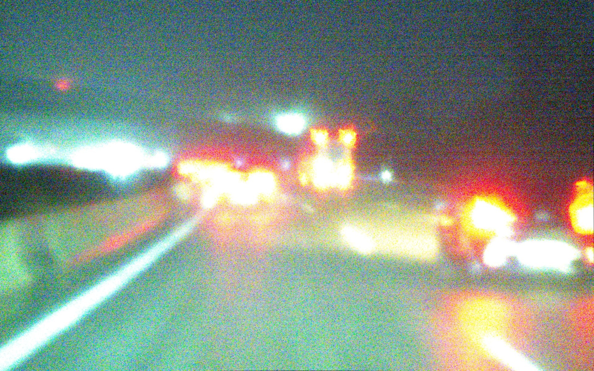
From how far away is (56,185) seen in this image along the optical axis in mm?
19712

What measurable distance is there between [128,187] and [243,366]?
22.3 meters

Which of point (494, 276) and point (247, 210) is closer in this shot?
point (494, 276)

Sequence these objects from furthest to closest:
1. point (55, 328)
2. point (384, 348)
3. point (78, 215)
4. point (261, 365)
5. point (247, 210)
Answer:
point (247, 210) → point (78, 215) → point (55, 328) → point (384, 348) → point (261, 365)

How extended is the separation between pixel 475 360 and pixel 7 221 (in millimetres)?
7104

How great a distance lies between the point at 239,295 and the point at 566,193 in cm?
404

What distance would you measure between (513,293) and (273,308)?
2.89 metres

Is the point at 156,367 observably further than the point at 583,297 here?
No

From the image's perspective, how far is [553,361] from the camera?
8221 millimetres

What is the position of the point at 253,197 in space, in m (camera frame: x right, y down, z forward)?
(-1.38, 0.51, 35.47)

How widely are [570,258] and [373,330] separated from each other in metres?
3.37

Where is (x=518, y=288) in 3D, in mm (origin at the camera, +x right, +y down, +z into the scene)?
(2563, 1220, 12144)

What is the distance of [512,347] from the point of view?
8.96 meters

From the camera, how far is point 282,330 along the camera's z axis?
9.86 meters

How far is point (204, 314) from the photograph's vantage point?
427 inches

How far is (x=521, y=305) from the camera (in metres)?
11.9

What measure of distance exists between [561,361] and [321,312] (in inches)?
127

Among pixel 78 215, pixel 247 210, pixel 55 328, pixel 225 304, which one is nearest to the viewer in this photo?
pixel 55 328

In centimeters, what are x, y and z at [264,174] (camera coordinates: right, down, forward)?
(-104, -24, 3563)

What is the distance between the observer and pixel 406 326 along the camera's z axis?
10.0 metres

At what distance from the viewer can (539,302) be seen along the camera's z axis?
1207 cm

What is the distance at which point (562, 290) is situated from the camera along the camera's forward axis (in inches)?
477

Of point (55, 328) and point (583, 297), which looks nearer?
point (55, 328)
